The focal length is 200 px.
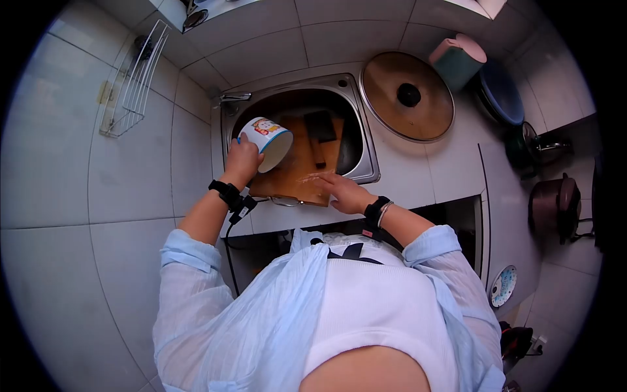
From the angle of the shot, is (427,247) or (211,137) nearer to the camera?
(427,247)

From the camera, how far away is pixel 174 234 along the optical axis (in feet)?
0.947

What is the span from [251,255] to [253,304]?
2.089 feet

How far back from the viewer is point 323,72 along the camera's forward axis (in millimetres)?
594

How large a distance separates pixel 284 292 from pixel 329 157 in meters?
0.475

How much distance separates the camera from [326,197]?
0.550m

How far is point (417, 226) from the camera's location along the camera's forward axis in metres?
0.322

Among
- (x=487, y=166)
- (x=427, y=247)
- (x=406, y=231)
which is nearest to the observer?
(x=427, y=247)

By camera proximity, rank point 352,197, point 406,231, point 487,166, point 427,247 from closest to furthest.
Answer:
point 427,247
point 406,231
point 352,197
point 487,166

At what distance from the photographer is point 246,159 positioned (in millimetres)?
401

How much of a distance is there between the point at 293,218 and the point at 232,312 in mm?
409

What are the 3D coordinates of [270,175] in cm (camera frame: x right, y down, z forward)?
(-9.7, -7.9, 61.1)

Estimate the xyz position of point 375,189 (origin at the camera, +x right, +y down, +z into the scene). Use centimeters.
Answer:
(22.0, -3.5, 57.4)

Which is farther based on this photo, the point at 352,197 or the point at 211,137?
the point at 211,137

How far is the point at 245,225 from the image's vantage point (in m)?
0.630

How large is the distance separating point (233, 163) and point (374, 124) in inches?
17.31

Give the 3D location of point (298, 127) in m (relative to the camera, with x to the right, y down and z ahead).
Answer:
(-0.014, -0.265, 0.683)

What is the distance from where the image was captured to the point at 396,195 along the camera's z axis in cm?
56.2

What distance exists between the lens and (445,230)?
0.274 metres

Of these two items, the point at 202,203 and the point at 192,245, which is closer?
the point at 192,245

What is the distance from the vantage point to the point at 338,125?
0.663 metres

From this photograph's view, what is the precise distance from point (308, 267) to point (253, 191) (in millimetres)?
410

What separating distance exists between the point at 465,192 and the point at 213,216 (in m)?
0.757
